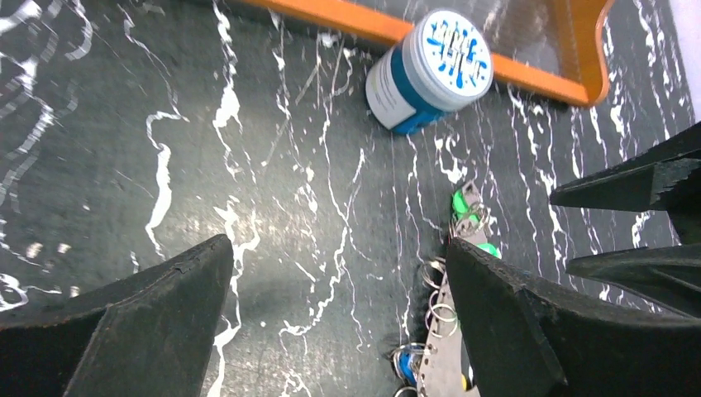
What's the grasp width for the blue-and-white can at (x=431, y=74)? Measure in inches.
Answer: Close to 2.4 in.
